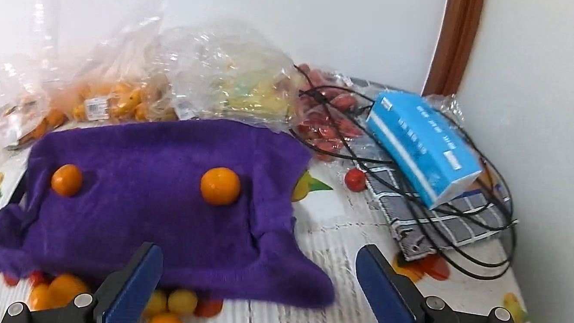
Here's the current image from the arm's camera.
7 centimetres: is the orange at (x=219, y=186) wider than that?
[a] No
[b] Yes
Answer:
a
What's the range from the camera to the orange at (x=219, y=186)?
[a] 12 centimetres
[b] 26 centimetres
Answer:
b
how far apart the blue box at (x=431, y=153) and the orange at (x=219, y=186)
[a] 36 centimetres
[b] 15 centimetres
[c] 56 centimetres
[d] 23 centimetres
Answer:
d
